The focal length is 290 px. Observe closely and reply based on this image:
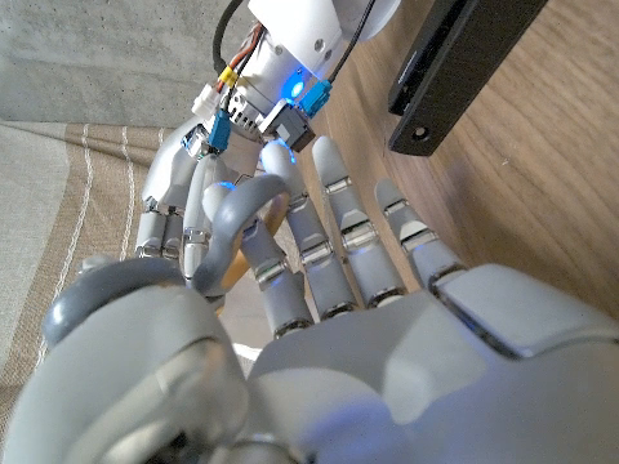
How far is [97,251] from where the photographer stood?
64.8cm

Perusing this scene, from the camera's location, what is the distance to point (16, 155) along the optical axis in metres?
0.751

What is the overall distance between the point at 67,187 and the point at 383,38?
0.818 m

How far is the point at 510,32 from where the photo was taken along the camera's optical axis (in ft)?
0.531

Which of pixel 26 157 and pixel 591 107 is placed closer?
pixel 591 107

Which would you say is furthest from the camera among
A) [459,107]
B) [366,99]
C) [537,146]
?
[366,99]

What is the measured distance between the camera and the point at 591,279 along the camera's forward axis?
12.8 cm

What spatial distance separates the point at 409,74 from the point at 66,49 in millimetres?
909

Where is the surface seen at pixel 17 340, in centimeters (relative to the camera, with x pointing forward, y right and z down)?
(51.6, -54.3, 18.6)

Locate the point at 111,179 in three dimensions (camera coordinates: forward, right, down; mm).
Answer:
(771, -539, -130)

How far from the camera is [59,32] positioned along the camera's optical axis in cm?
69.2

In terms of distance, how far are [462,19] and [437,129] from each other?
0.222ft

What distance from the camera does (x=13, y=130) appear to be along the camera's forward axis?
796 mm

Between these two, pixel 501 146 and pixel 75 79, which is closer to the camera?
pixel 501 146

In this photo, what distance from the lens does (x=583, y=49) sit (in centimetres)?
13.5

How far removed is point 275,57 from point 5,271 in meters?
0.735

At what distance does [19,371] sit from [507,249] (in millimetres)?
736

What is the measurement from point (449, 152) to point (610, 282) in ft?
0.402

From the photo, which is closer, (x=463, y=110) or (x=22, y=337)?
(x=463, y=110)

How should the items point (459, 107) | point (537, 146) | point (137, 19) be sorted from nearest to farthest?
point (537, 146)
point (459, 107)
point (137, 19)

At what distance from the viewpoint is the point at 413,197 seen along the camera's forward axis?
10.18 inches

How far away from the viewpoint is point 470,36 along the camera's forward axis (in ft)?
0.532

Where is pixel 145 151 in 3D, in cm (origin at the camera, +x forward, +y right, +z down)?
(85.0, -49.1, -22.0)
